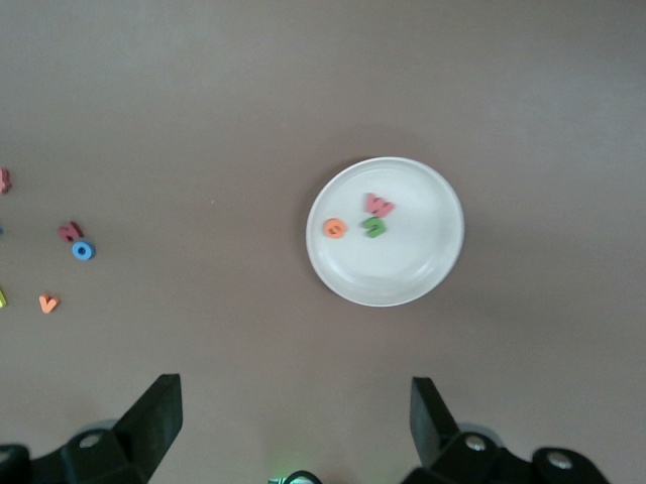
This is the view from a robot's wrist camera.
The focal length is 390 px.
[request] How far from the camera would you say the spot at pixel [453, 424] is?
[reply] 115 mm
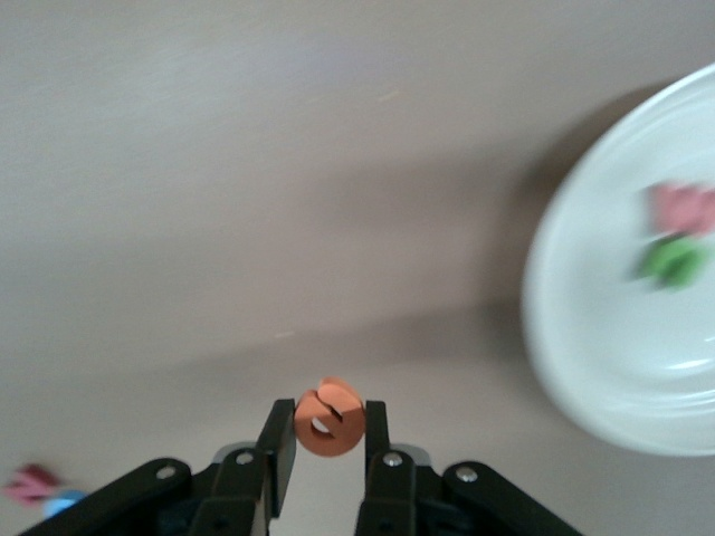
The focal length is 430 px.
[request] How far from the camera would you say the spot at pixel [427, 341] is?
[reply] 240 mm
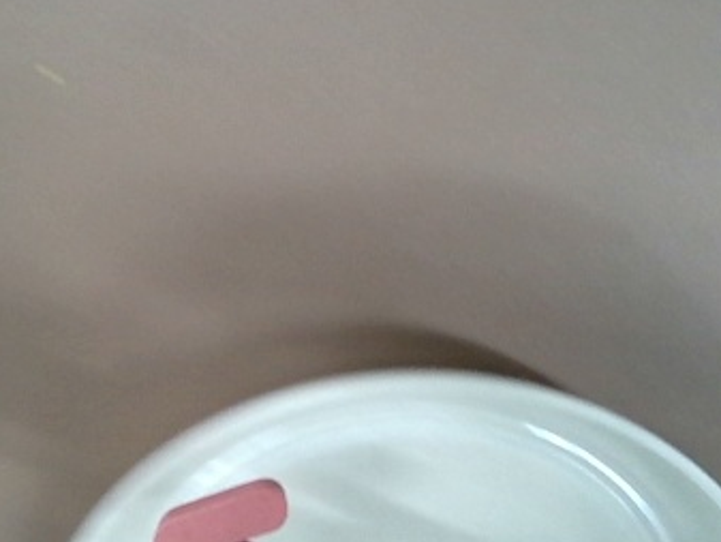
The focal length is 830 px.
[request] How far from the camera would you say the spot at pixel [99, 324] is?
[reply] 207 mm
